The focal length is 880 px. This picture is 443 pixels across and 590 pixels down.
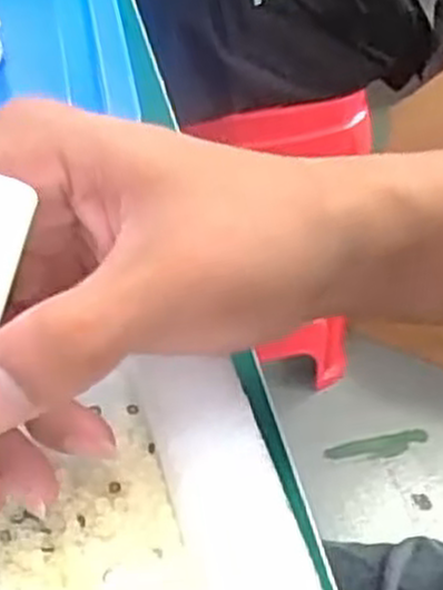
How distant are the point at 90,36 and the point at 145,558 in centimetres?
50.2

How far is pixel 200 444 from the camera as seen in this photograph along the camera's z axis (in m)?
0.250

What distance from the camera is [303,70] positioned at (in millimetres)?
885

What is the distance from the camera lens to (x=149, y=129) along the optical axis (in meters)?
0.233

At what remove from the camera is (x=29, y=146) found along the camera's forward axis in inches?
8.33

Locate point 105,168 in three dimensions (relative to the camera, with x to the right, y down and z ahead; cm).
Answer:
(-2.9, -3.1, 21.5)

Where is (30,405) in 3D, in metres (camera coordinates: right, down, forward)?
(-0.043, 0.025, 0.192)

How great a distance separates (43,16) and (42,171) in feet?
1.513

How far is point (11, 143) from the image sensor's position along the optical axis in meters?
0.211

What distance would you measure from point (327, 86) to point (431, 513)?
0.560m

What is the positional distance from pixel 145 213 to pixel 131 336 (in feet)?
0.108

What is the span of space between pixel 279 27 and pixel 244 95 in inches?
2.89

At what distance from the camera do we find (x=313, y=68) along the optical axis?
35.02 inches

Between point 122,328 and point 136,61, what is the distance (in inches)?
20.53

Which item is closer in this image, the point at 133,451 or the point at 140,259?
the point at 140,259

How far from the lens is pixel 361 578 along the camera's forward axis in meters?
0.476

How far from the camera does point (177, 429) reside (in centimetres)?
25.3

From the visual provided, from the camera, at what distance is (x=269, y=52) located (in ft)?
2.803

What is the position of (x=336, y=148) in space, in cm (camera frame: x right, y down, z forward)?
(12.1, -15.5, 96.3)
